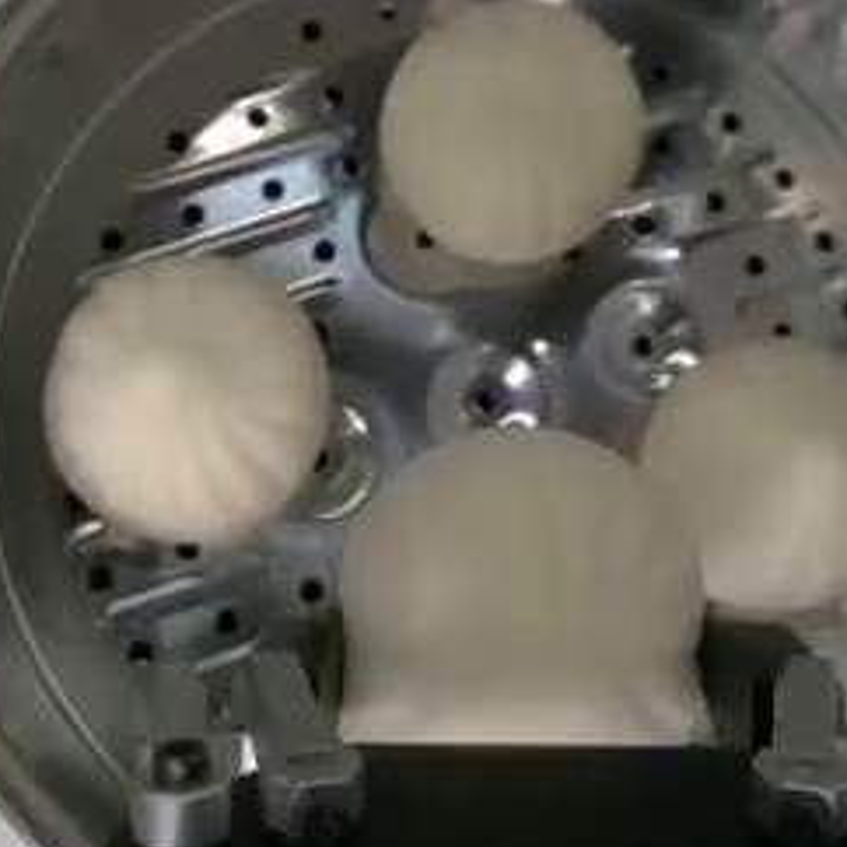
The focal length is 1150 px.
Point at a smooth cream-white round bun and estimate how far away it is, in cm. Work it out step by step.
Position in the image: (187, 390)
Edges: (47, 400), (327, 400)
Size in pixels = 327 − 47 = 280 px
Actual size ≈ 7.2 cm
Distance from the camera = focal length × actual size / size in pixels = 1150 × 7.2 / 280 = 29.6 cm
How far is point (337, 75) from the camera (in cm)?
35.4
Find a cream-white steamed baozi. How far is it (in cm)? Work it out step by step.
Position in the image: (778, 453)
Edges: (724, 351), (846, 591)
Size in pixels = √((846 − 724)² + (591 − 351)²) = 269 px
Actual size ≈ 7.1 cm
Distance from the camera = focal length × actual size / size in pixels = 1150 × 7.1 / 269 = 30.4 cm
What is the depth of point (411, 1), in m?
0.360
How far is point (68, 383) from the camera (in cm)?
29.2
